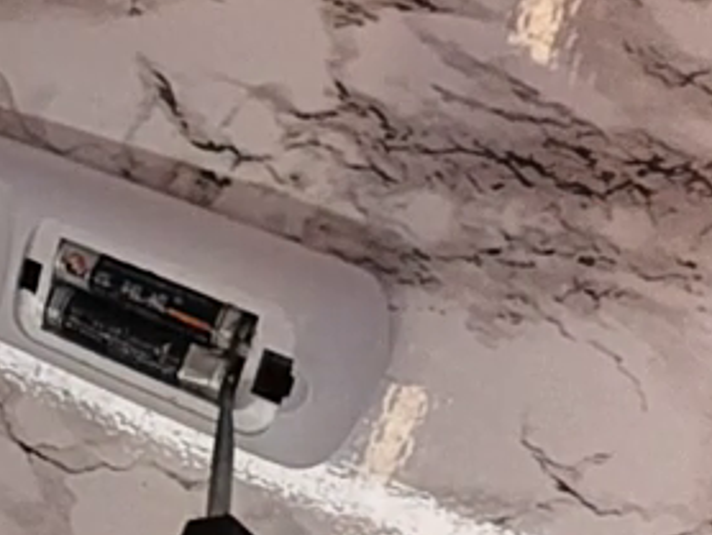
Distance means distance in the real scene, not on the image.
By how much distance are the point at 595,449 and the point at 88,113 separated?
133 mm

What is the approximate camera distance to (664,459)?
7.17 inches

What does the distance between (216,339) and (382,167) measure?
0.160ft

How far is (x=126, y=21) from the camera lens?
0.184 metres

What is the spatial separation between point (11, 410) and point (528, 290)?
12.8 centimetres

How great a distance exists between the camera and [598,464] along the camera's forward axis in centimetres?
18.5

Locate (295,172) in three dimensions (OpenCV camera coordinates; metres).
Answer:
(-0.012, -0.020, 0.184)

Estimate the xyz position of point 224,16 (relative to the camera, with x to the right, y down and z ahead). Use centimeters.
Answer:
(-2.7, -5.3, 18.1)

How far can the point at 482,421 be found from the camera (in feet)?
0.614

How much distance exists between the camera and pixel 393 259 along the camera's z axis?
185mm

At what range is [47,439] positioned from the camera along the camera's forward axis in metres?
0.207

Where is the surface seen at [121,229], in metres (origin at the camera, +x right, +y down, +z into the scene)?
(-0.047, -0.008, 0.174)

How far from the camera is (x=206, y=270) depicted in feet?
0.564

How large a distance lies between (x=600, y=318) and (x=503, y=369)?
0.023 meters

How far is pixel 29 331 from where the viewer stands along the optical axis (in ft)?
0.589

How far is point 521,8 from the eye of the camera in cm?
17.1

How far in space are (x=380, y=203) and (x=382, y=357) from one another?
3.1 centimetres

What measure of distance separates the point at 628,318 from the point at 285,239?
2.92 inches
